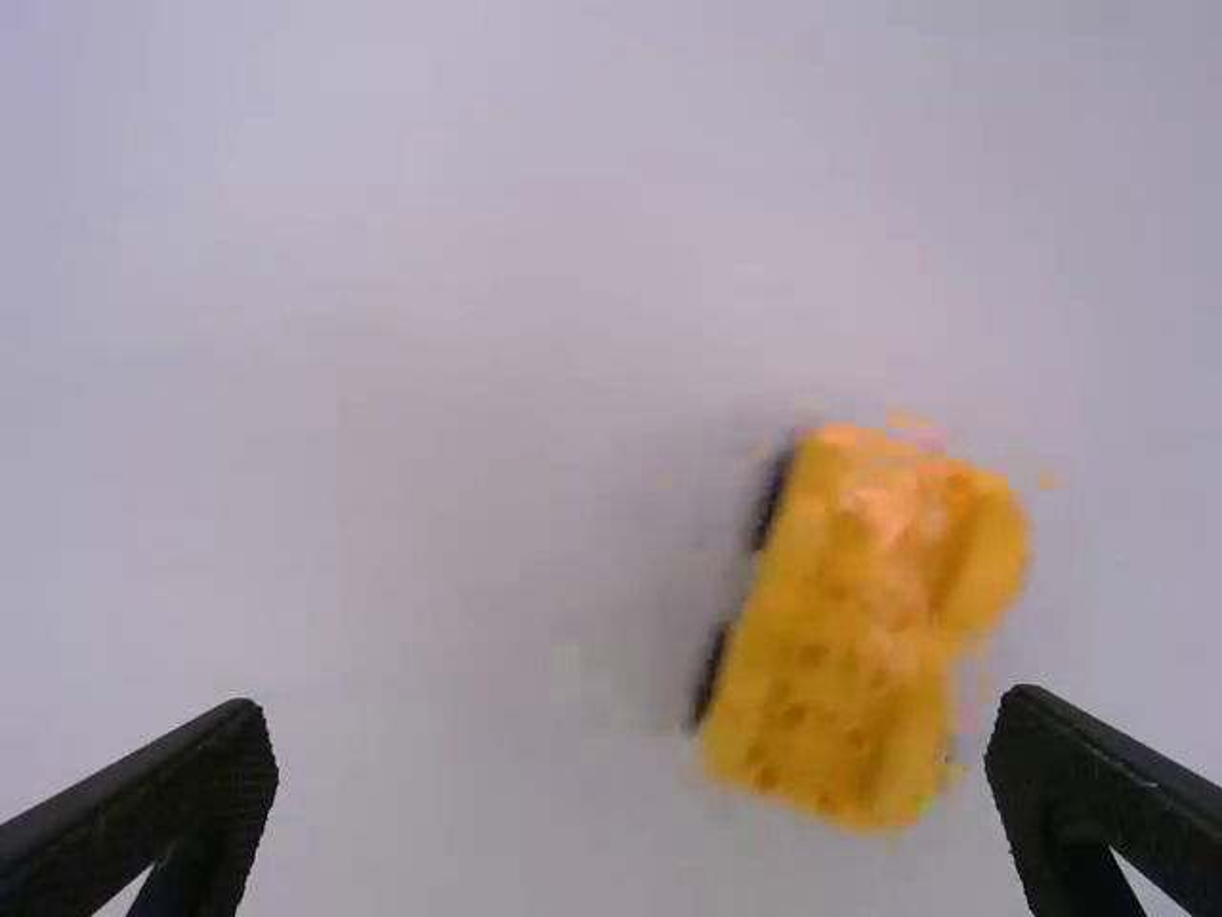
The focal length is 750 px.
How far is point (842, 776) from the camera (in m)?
0.178
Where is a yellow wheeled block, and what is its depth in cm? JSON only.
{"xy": [892, 554], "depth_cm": 17.8}
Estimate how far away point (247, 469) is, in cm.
21.9
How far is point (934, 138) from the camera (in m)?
0.196
